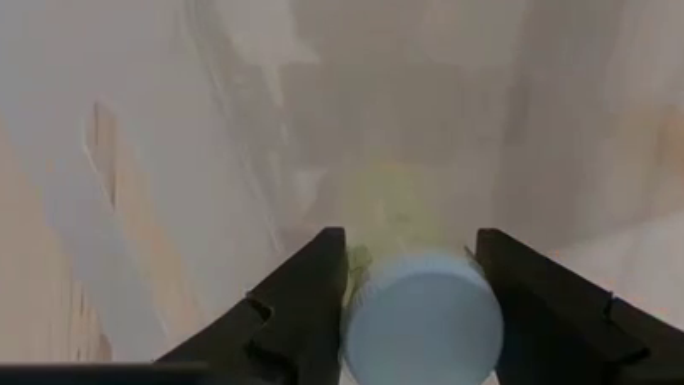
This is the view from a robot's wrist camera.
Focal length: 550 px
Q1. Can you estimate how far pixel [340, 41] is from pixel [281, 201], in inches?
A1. It's about 2.1 inches.

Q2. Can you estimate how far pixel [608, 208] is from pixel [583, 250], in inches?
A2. It's about 0.6 inches.

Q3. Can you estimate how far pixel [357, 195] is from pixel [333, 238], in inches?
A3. It's about 2.9 inches.

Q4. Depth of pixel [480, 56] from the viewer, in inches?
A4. I'd estimate 6.3 inches.

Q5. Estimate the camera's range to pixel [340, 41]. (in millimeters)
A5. About 159 millimeters from the camera.

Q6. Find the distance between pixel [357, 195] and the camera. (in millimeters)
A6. 172 millimeters, roughly.

